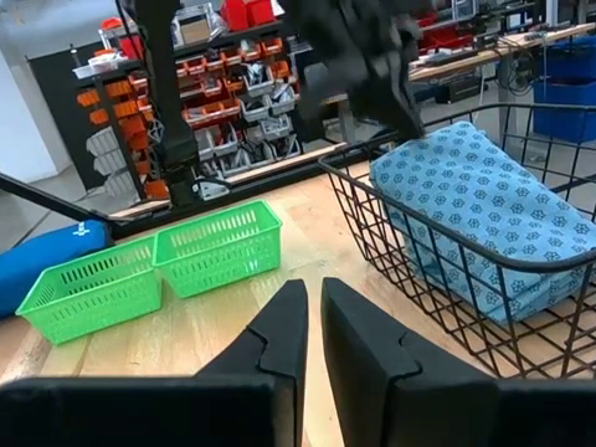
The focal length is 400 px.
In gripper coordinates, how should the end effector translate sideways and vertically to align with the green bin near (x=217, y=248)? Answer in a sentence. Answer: The gripper should go 7.1 cm to the left and 12.4 cm down.
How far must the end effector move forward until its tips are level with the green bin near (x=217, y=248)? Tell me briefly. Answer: 30.9 cm along the approach axis.
